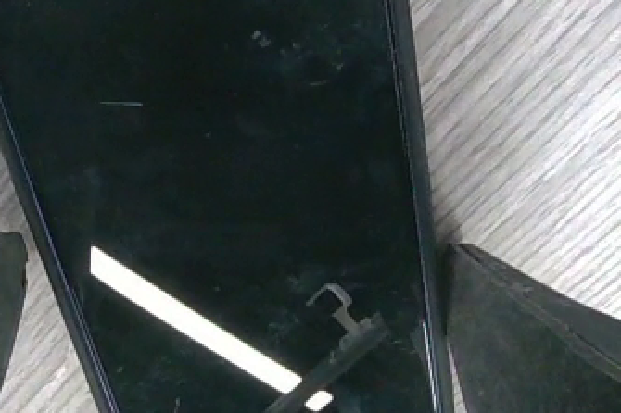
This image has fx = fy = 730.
Is the separation between the phone at (195, 78) and the tool tip below 0.7 in? Return a boolean.
False
